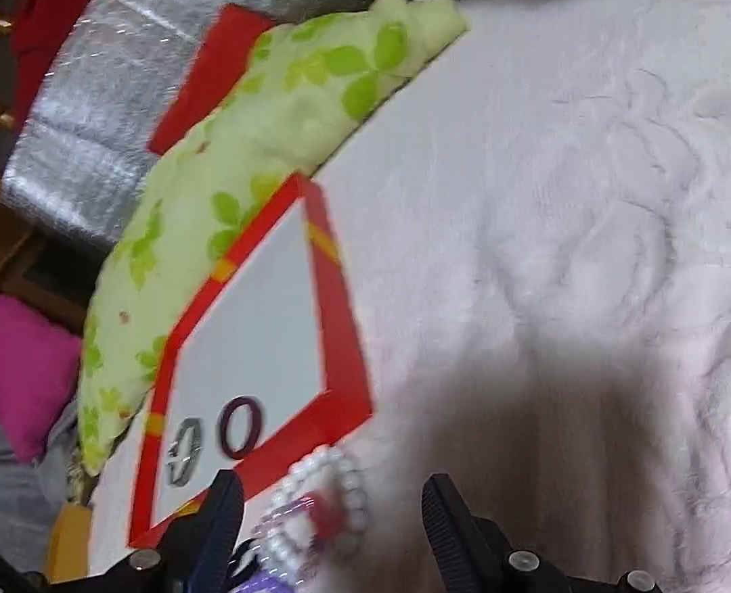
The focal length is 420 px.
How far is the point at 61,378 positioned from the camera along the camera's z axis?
2.537 feet

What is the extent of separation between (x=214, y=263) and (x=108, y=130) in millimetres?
731

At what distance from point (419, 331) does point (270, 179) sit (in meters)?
0.29

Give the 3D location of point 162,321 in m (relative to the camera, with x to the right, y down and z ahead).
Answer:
(-0.256, 0.025, 0.482)

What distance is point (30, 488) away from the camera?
66.5cm

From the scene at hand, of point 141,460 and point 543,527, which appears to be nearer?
point 543,527

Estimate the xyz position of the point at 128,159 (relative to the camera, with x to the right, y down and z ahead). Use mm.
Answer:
(-596, -383, 914)

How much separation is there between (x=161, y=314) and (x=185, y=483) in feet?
0.85

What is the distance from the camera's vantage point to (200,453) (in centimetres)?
29.3

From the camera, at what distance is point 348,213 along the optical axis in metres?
0.32

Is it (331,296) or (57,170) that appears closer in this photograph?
(331,296)

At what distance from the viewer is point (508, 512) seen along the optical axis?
113mm

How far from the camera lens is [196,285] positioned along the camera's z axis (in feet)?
1.52

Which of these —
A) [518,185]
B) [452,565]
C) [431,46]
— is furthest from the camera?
[431,46]

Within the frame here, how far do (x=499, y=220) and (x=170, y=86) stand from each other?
942 mm

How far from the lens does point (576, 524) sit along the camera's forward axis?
0.10 meters

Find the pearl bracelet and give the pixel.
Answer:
[337,490]

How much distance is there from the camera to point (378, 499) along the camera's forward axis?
156 mm
